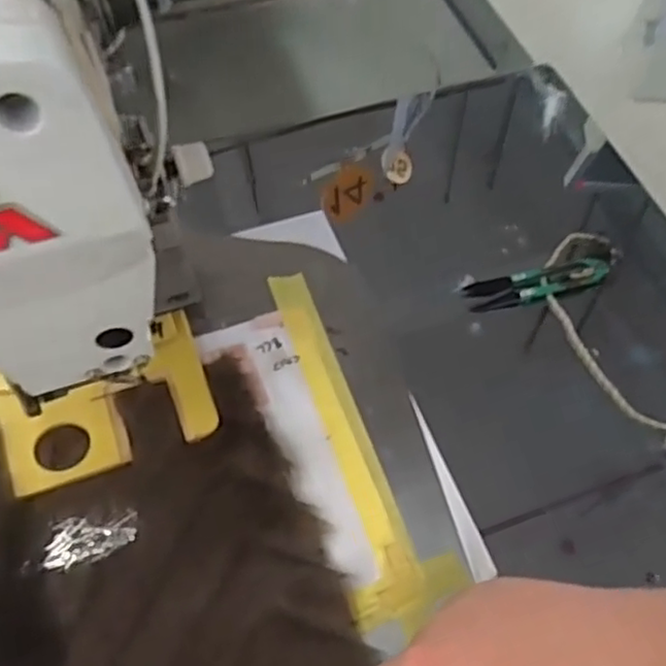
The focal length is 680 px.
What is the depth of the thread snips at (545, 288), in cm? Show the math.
Opposite edges: (468, 297), (612, 264)
Physical span ≈ 10.8 cm
Span in the image = √((612 - 468)² + (297 - 264)²) = 148 px
Distance from the camera = focal length × physical span / span in the image = 680 × 10.8 / 148 = 49.6 cm
